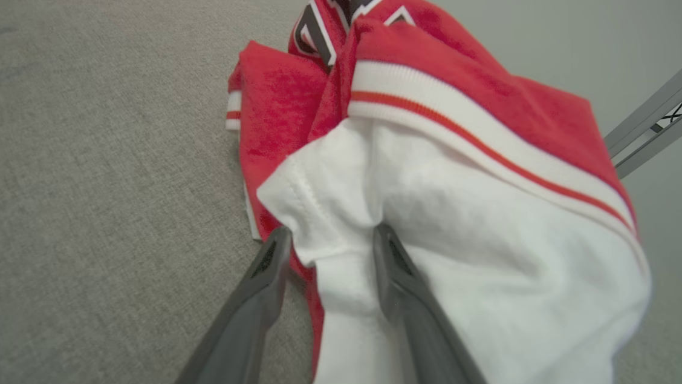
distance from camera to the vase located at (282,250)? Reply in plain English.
I'd need a view that shows the vase, and this one doesn't.

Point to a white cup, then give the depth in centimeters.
I can't answer that: there isn't a white cup in the photo.

Work out how far the crumpled red jersey located at (472,221) is from the spot at pixel (189,8). Reply in plain English.
I'd say 28.7 cm.

